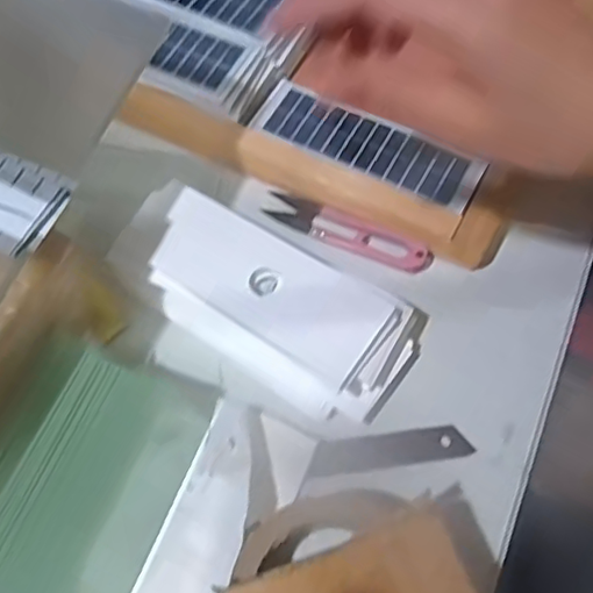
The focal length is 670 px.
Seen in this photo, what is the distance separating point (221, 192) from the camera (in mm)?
437

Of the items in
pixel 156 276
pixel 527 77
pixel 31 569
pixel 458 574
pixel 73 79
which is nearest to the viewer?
pixel 527 77

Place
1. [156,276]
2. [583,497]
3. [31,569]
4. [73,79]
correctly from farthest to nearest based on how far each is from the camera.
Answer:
[583,497] → [73,79] → [156,276] → [31,569]

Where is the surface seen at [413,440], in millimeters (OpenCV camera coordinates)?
(60, 75, 350)

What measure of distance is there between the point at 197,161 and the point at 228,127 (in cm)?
3.1

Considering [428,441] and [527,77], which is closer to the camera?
[527,77]

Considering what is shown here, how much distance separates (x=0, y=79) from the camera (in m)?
0.412

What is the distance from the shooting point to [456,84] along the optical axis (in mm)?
252

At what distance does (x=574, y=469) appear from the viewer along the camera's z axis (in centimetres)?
114.3

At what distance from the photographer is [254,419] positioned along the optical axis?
0.347 meters

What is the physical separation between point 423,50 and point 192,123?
0.710 ft

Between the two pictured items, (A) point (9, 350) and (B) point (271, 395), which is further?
(B) point (271, 395)

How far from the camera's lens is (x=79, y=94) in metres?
0.429

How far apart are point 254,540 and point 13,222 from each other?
173mm

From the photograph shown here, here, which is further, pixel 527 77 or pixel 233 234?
pixel 233 234

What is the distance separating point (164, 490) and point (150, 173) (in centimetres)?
21.3

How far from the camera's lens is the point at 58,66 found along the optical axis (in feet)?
1.372

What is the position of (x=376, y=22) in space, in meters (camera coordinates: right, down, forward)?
(0.028, -0.098, 0.248)

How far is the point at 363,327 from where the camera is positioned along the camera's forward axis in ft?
1.108

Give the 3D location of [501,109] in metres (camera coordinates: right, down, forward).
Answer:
(0.074, -0.067, 0.253)

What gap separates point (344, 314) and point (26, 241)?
6.16 inches

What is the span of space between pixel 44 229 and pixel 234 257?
0.106 meters

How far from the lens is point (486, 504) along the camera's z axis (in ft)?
1.098
